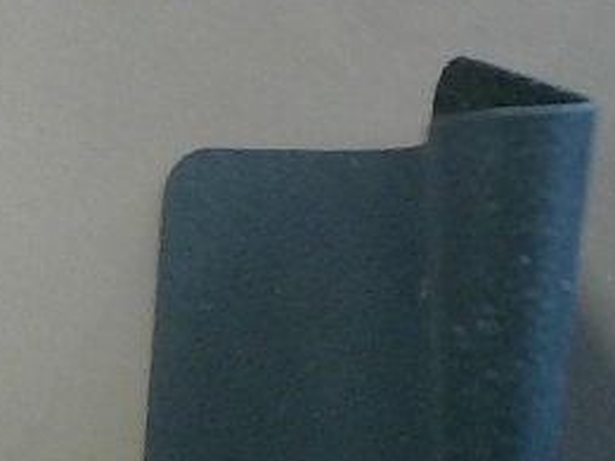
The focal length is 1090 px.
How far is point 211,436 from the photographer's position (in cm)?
22.3

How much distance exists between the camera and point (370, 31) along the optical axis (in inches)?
8.73

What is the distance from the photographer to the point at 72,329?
0.253m

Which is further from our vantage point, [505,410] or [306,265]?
[306,265]

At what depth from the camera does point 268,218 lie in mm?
223

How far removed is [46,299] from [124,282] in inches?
0.87

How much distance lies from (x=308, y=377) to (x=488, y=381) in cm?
7.7

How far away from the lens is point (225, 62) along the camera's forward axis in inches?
9.36

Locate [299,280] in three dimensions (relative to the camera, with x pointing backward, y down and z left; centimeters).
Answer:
(-21.8, 1.0, 0.2)

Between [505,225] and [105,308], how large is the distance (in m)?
0.130

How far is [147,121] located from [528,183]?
125mm

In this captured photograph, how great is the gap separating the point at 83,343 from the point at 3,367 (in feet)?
0.078

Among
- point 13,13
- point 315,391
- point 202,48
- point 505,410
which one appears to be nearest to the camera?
point 505,410

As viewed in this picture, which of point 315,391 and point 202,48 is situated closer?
point 315,391

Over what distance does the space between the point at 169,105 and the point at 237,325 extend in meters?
0.054

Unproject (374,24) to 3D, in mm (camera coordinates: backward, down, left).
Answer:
(-221, -42, -14)

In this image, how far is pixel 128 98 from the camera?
9.79 inches

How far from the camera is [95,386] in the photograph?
0.249m

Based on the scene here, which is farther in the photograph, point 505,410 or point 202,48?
point 202,48

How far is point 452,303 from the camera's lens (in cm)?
14.5

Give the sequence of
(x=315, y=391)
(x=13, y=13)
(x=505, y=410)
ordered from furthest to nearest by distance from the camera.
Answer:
(x=13, y=13), (x=315, y=391), (x=505, y=410)

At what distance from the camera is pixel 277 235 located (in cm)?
22.1

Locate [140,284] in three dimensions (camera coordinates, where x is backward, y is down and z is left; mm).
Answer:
(-244, 12, 37)
